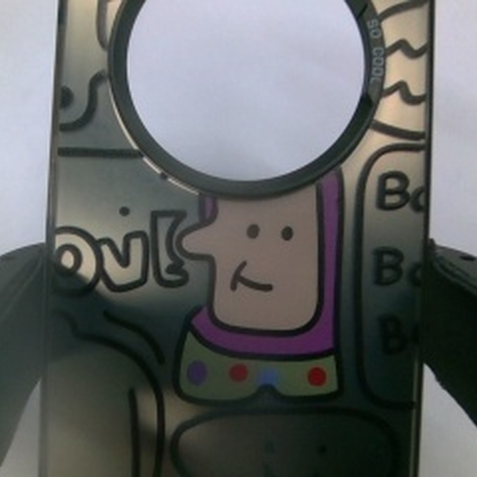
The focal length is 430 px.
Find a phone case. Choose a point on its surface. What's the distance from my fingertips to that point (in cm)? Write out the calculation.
Where the fingertips would meet: pixel (224, 271), depth ≈ 11.2 cm
Phone case: pixel (235, 366), depth ≈ 7.9 cm
Ahead = object depth − fingertip depth = 7.9 − 11.2 = -3.3 cm
Right of the fingertips ≈ -0.1 cm
Down from the fingertips ≈ 1.5 cm
Distance = √(ahead² + right² + down²) = √((-3.3)² + (-0.1)² + 1.5²) = 3.6 cm
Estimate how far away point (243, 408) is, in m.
0.079
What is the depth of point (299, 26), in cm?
20.5
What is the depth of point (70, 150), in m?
0.079
